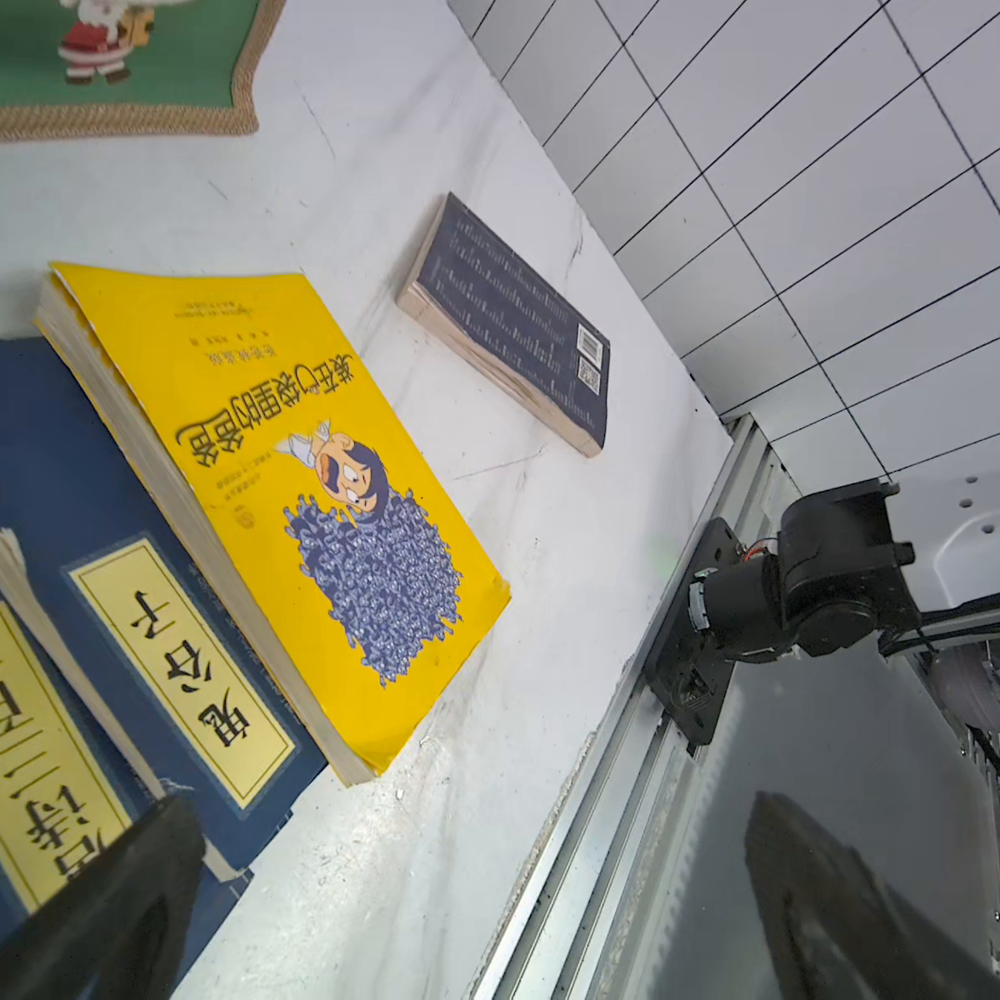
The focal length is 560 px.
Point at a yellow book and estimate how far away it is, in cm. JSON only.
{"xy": [281, 467], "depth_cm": 23.7}
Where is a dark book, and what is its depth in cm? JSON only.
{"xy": [481, 300], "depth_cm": 40.3}
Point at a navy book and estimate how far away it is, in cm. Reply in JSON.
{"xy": [126, 602], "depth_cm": 18.5}
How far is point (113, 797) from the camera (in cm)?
16.8
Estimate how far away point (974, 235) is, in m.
0.487
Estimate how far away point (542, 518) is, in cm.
38.6
